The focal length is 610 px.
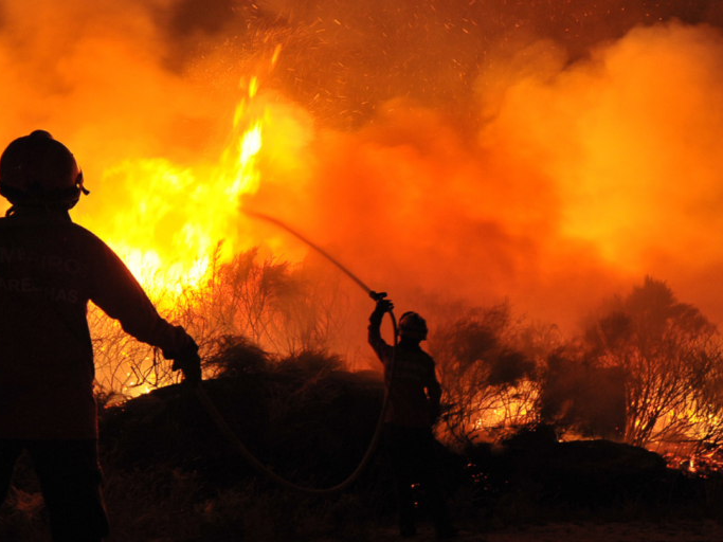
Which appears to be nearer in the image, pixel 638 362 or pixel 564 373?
pixel 564 373

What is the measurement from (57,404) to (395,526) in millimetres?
4163

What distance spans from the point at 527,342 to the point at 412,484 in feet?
34.1

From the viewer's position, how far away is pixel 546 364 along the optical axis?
1441 cm

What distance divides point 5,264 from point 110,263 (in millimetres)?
339

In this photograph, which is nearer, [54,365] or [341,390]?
[54,365]

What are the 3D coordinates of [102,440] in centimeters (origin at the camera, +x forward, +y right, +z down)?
(670, -267, 177)

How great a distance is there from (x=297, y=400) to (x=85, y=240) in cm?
509

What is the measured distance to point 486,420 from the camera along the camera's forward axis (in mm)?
11741

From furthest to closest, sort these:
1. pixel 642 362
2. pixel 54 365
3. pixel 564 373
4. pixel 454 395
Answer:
pixel 642 362 → pixel 564 373 → pixel 454 395 → pixel 54 365

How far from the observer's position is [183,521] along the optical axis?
5070 millimetres

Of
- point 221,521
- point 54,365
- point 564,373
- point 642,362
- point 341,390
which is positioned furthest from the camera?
point 642,362

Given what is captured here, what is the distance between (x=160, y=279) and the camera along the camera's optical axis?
14.9 meters

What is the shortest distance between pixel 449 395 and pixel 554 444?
2286 millimetres

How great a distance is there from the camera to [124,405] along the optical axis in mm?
7163

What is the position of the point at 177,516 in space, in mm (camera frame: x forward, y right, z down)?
(5274, -1507, 2033)

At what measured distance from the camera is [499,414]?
1192cm

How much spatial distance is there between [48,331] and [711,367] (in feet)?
62.3

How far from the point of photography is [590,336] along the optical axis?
18.1 meters

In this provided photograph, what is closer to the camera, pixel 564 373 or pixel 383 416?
pixel 383 416

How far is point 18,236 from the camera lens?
7.67 ft

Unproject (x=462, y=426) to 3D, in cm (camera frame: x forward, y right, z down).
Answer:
(955, 160, 245)

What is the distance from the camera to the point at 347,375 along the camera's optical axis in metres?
8.19
